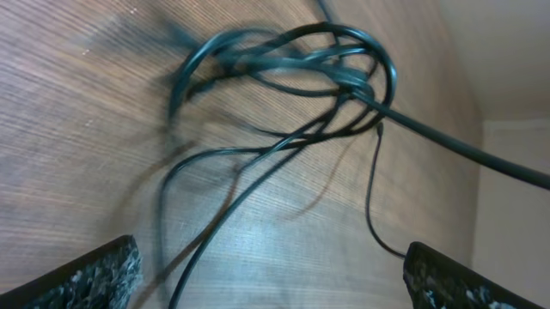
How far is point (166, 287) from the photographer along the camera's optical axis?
154mm

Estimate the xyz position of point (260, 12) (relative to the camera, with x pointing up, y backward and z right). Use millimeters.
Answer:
(103, -200, -11)

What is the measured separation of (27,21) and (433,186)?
539 millimetres

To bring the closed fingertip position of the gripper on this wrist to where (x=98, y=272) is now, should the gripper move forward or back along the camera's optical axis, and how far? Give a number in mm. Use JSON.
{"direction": "back", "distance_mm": 22}

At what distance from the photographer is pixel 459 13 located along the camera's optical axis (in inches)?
19.28

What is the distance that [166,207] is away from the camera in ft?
0.503

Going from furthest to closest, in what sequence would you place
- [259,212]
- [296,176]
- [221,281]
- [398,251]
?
[398,251]
[296,176]
[259,212]
[221,281]

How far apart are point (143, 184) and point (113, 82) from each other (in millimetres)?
53

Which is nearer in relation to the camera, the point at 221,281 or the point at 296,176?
the point at 221,281

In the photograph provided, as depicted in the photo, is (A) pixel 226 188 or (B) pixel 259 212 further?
(B) pixel 259 212

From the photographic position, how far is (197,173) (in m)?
0.167

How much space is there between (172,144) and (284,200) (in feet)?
0.330

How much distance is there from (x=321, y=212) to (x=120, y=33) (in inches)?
7.94

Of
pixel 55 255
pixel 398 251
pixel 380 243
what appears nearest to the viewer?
pixel 55 255

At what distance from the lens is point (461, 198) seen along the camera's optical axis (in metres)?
0.628

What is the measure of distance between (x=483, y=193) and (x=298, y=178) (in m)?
0.769

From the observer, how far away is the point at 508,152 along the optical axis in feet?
2.462

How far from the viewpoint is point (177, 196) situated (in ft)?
0.519

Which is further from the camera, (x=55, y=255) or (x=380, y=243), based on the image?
(x=380, y=243)

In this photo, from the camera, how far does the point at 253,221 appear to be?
0.650ft

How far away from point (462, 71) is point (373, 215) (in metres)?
0.490

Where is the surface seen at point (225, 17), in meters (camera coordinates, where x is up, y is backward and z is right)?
(0.089, -0.178, -0.032)

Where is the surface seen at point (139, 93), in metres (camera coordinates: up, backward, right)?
(0.032, -0.143, -0.070)

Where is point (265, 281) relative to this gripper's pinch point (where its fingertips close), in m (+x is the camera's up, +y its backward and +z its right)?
(-0.061, -0.111, -0.007)

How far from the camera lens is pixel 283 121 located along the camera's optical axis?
0.217 meters

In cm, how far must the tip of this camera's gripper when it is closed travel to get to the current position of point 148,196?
8.5

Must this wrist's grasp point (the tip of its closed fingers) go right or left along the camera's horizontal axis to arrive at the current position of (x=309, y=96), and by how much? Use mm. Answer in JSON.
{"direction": "right", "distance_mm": 30}
